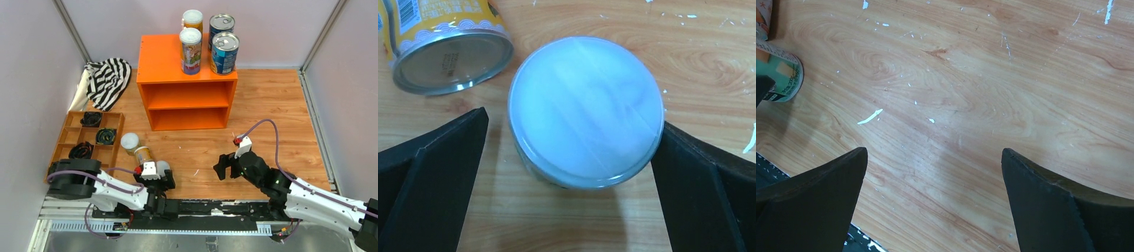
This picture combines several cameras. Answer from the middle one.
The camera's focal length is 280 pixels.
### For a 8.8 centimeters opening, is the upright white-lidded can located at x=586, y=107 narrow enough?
Yes.

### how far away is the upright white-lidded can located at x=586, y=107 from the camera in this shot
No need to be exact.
Roughly 12 centimeters from the viewpoint.

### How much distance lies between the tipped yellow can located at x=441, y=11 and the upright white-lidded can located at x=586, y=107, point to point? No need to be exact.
Around 8 centimeters.

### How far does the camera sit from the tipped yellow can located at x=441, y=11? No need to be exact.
13 centimeters, roughly.

